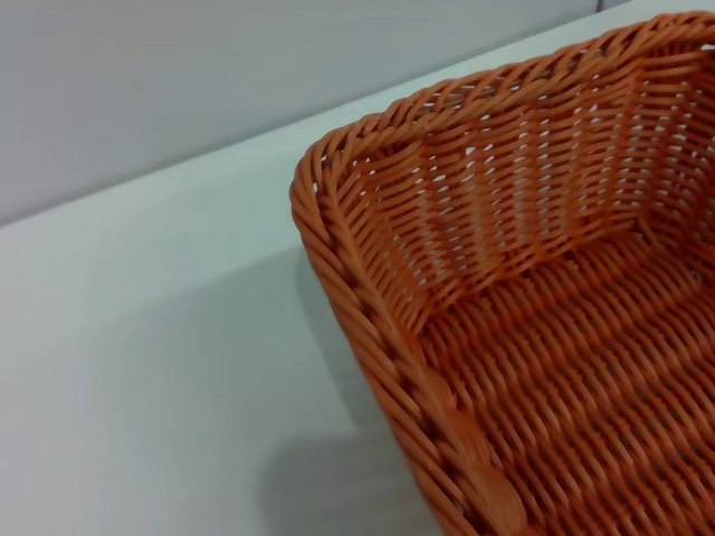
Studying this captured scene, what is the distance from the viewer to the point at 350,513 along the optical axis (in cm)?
35.1

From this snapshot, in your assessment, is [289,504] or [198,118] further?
[198,118]

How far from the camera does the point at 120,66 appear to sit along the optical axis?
0.434 m

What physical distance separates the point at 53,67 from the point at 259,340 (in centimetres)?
20.8

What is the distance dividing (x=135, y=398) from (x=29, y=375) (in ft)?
0.237

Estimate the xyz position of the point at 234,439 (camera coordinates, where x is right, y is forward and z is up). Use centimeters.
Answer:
(-6.4, 38.0, -9.4)

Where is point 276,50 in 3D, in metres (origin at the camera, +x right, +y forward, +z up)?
(-0.051, 0.470, 0.152)

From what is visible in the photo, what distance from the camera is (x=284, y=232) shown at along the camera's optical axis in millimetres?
462

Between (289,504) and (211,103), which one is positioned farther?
(211,103)

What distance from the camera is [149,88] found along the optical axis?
455mm

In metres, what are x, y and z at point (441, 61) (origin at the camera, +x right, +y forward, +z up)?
(0.072, 0.538, 0.165)

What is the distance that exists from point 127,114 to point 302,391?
225mm

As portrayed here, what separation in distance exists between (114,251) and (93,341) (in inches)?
2.77

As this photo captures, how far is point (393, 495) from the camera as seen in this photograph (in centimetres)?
35.5

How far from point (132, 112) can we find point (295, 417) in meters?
0.236

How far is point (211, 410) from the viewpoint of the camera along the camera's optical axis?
15.39 inches

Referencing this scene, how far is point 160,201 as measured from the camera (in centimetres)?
49.1

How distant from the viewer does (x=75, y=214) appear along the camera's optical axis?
0.492 meters

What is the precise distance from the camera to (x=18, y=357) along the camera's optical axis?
42.6 centimetres

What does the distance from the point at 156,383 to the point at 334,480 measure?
0.123m
